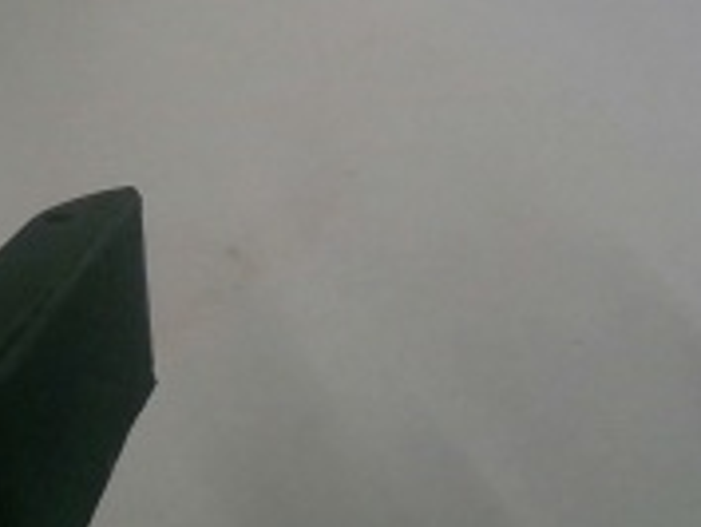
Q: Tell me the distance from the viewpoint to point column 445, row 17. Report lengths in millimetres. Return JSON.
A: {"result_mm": 212}
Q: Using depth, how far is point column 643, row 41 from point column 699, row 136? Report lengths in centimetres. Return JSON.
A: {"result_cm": 3.2}
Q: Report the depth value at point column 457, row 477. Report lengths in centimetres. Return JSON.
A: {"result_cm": 14.4}
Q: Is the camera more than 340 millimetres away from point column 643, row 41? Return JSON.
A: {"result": false}
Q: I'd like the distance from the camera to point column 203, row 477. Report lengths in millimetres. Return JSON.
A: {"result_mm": 144}
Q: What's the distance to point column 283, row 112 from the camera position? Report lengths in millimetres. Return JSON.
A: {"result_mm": 193}
